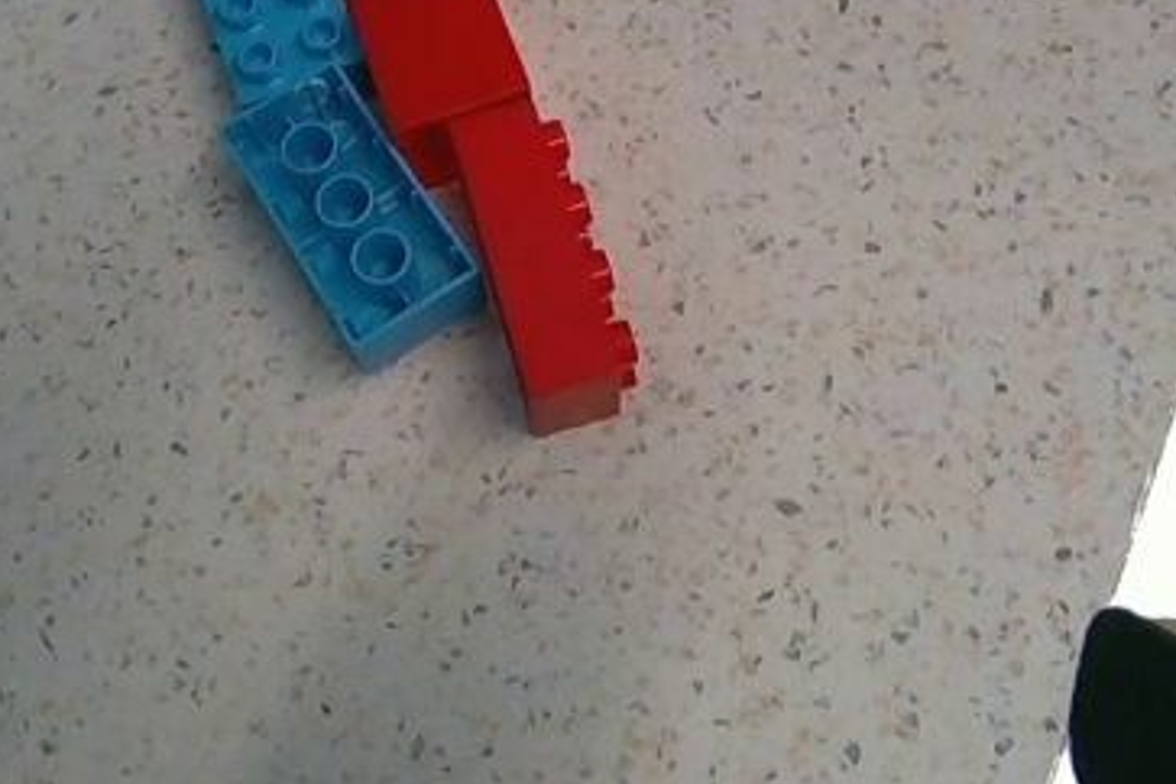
Input: Suppose the blue brick near (367, 234) stays put and the red lego near (549, 270) gets nudged toward it. Seen from the camera, does the red lego near (549, 270) slide left or right? Format: JSON
Output: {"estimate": "left"}
Input: Trimming the picture from its right side, which would disappear sooner: the blue brick near (367, 234) or the red lego near (549, 270)? Format: JSON
Output: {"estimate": "the red lego"}
